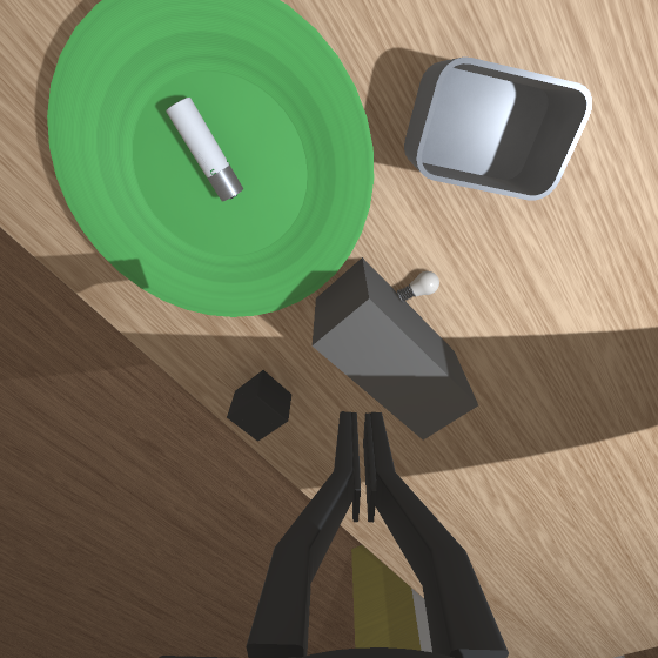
Question: how should the end effector move to reach the bin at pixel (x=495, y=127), relative to itself
(A) right 9.8 cm, down 8.4 cm, forward 20.2 cm
(B) right 9.8 cm, up 8.4 cm, forward 20.2 cm
(C) left 9.8 cm, down 8.4 cm, forward 20.2 cm
(D) left 9.8 cm, up 8.4 cm, forward 20.2 cm
Answer: (B) right 9.8 cm, up 8.4 cm, forward 20.2 cm

Question: Relative to the gripper's current aim, how far over and up or down is the battery?
(A) right 9.8 cm, down 7.3 cm
(B) left 9.8 cm, down 7.3 cm
(C) right 9.8 cm, up 7.3 cm
(D) left 9.8 cm, up 7.3 cm
Answer: (D) left 9.8 cm, up 7.3 cm

Question: Am I supposed to move up or down in my camera frame to point at the plate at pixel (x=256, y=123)?
(A) up
(B) down
Answer: (A) up

Question: The block at pixel (x=390, y=351): nearer than 7.6 cm to the end effector's fingertips?
(A) Yes
(B) No
Answer: (B) No

